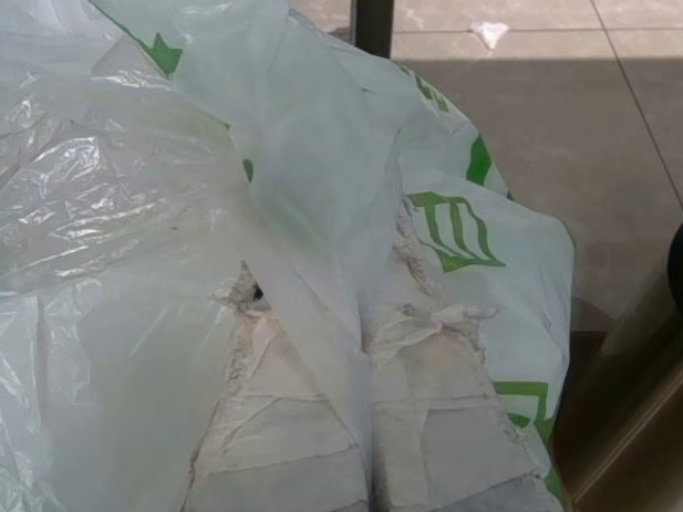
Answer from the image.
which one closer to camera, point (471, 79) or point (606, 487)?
Point (606, 487).
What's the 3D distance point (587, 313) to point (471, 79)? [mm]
473 mm.
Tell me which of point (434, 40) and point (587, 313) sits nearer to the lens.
Point (587, 313).
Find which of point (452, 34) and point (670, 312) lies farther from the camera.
Point (452, 34).
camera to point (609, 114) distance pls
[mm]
1156 mm.
